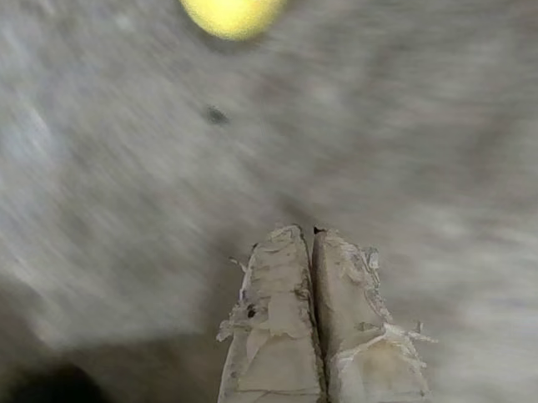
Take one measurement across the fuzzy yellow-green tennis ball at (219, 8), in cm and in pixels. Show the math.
True size: about 6.1 cm
Opposite edges: (184, 8), (282, 8)
Apparent size = 282 - 184 = 98 px
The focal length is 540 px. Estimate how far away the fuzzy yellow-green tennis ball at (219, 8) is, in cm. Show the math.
Depth = focal length * true size / apparent size = 540 * 6.1 / 98 = 33.6 cm
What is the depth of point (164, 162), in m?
0.431
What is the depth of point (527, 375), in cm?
50.1
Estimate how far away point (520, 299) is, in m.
0.460
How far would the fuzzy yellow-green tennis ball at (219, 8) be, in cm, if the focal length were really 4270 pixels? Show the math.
Depth = focal length * true size / apparent size = 4270 * 6.1 / 98 = 265.8 cm
